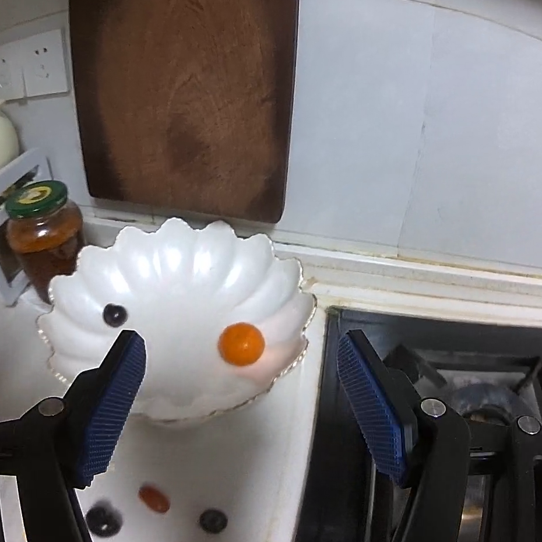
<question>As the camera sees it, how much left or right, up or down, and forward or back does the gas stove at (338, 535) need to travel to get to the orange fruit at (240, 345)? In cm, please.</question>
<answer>left by 7.8 cm; up by 13.2 cm; forward by 13.2 cm</answer>
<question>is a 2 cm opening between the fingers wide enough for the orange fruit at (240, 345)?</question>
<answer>no</answer>
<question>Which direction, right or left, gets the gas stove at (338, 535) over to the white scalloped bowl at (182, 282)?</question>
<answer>left</answer>
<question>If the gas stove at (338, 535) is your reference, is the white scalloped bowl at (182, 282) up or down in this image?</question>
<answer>up</answer>
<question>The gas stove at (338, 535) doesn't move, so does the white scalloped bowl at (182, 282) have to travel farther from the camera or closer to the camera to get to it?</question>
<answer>closer</answer>
